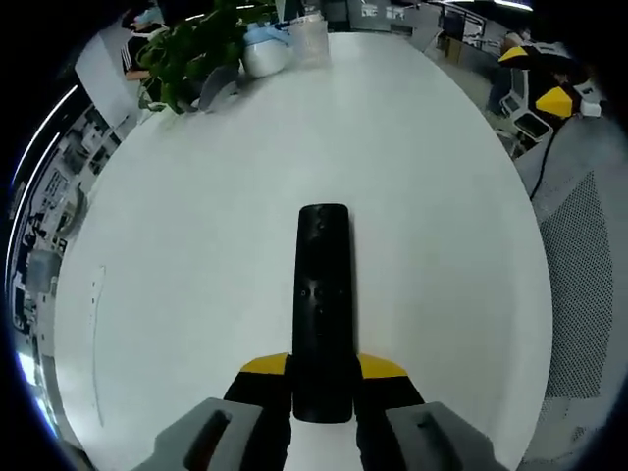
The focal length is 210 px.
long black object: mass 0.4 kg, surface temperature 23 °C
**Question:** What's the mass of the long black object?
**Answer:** 0.4 kg

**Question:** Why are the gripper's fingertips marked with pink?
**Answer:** The markings on the gripper are yellow, not pink.

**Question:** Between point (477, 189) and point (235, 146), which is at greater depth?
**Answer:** I think point (235, 146).

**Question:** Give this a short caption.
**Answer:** Gripper at a black object on a white table

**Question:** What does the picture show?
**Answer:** A gripper with yellow markings is at one end of a long black object on a white table, with a leafy plant and a cluttered room beyond.

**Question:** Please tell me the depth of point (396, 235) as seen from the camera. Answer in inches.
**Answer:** Looks like 6.1 inches.

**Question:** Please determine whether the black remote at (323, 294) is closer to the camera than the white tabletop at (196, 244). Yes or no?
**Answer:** yes

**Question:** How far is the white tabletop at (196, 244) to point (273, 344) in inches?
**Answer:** About 4.8 inches.

